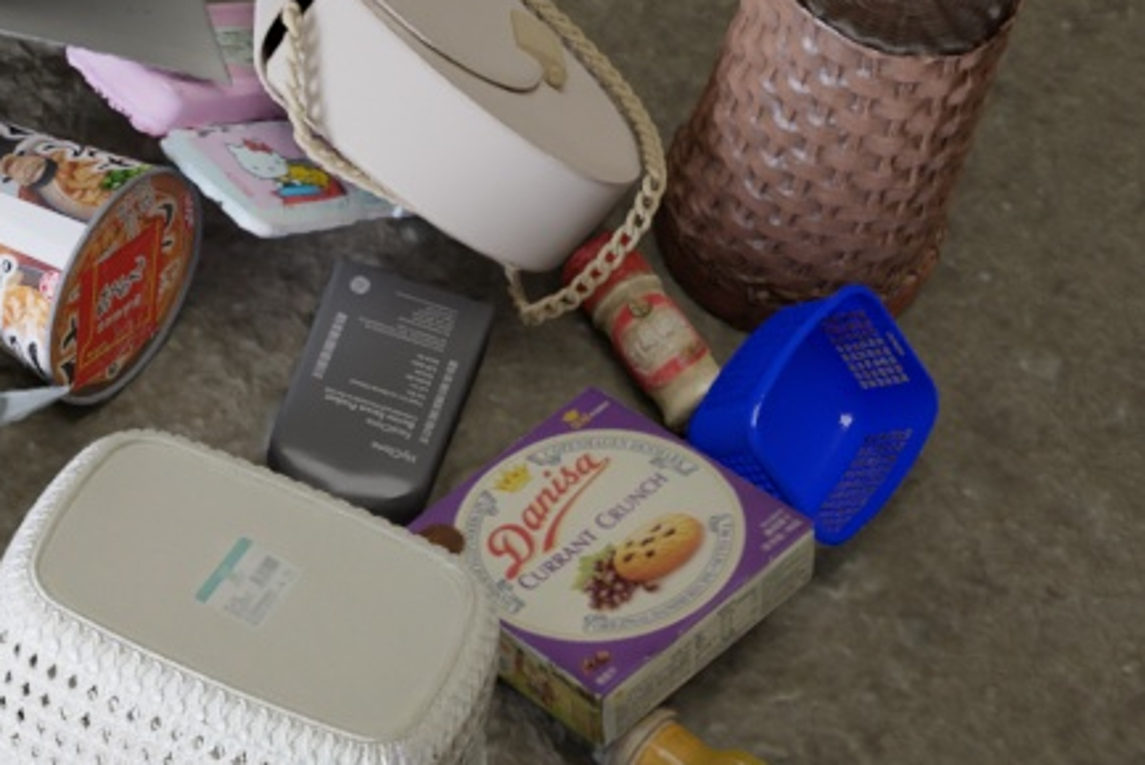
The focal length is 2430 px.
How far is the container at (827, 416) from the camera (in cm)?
118.4
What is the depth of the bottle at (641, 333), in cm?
123.1
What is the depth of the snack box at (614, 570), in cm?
114.7
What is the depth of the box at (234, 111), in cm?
122.7
